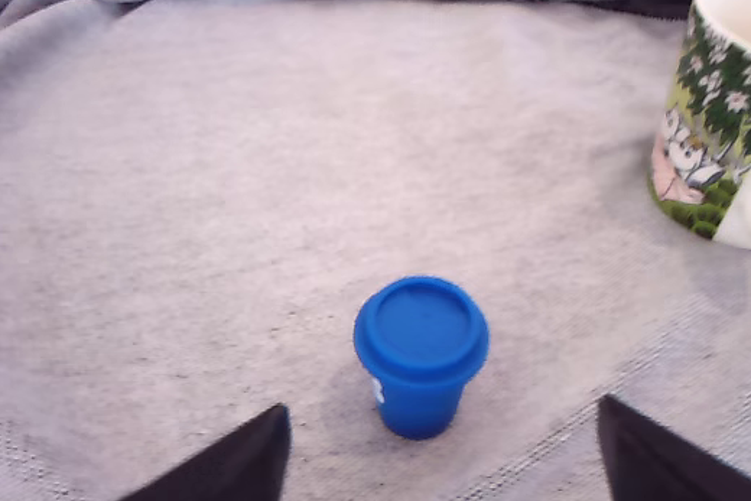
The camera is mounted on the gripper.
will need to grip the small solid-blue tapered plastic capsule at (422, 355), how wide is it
0.032m
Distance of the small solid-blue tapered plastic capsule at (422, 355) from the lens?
0.165m
